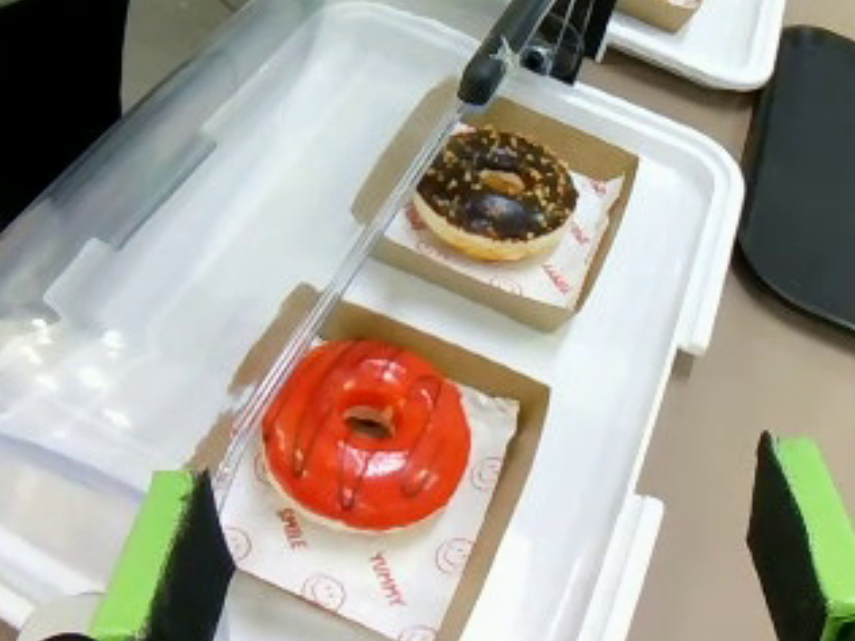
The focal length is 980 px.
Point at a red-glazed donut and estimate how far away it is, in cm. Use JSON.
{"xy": [366, 431], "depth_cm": 42.6}
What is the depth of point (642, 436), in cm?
45.9
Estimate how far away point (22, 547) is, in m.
0.367
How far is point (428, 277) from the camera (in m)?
0.511
